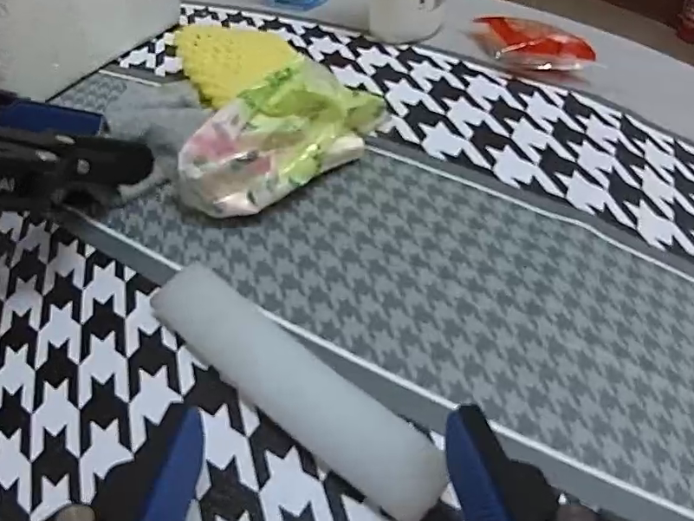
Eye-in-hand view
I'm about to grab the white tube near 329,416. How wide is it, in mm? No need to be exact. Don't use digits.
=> Twenty-one millimetres.
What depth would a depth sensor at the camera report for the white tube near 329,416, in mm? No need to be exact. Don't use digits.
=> One hundred thirty-five millimetres.
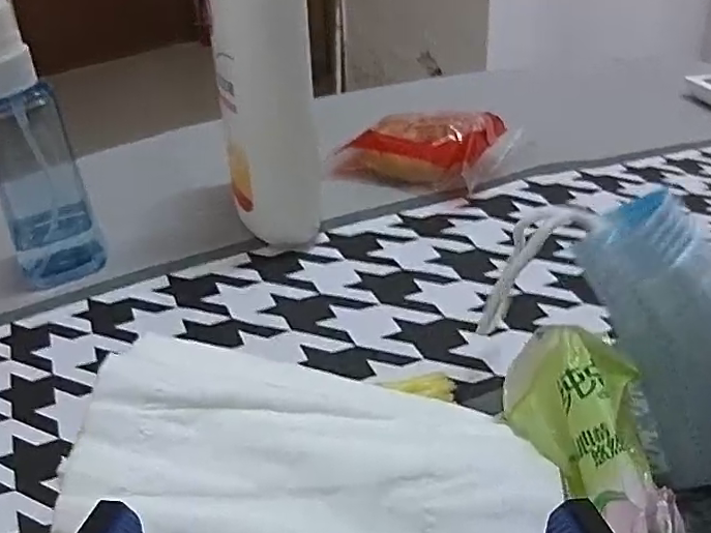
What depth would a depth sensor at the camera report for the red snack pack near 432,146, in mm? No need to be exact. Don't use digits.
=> Three hundred one millimetres.
